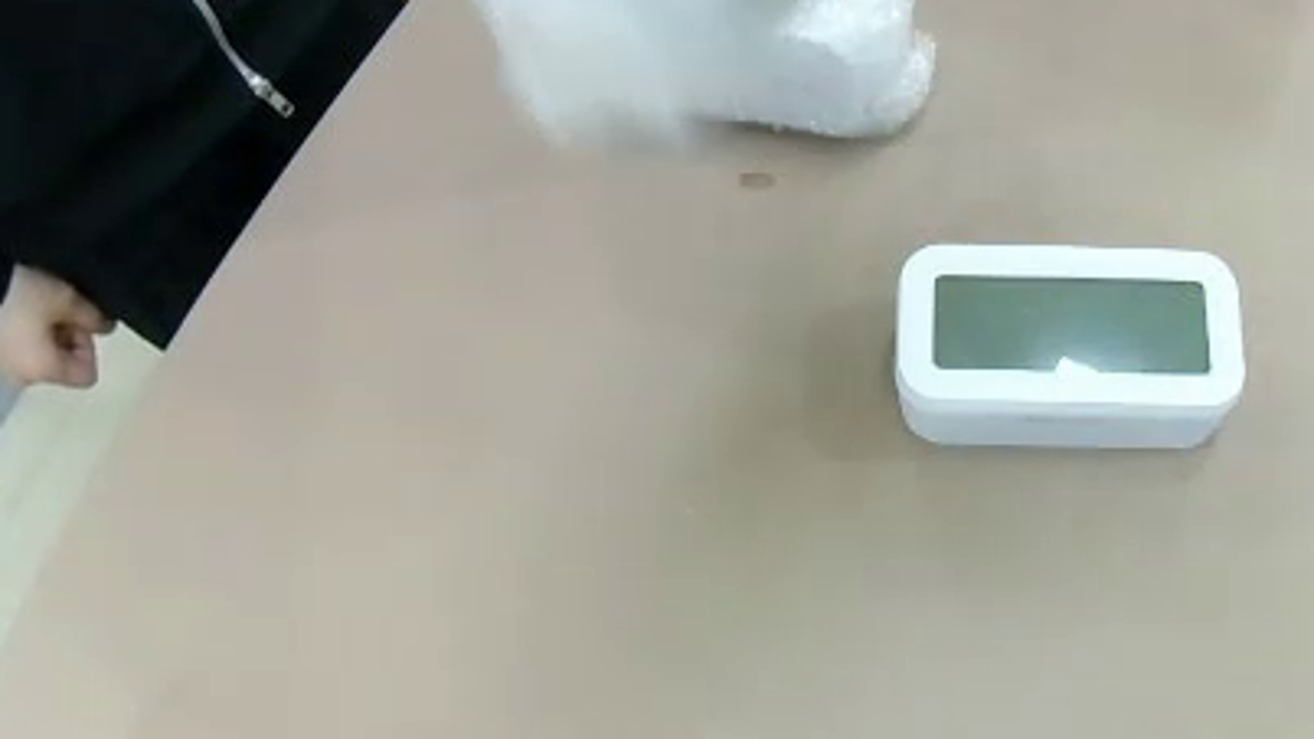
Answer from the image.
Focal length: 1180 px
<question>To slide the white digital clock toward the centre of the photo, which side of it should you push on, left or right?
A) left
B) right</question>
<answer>B) right</answer>
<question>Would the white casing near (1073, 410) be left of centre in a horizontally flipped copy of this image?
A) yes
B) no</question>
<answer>A) yes</answer>
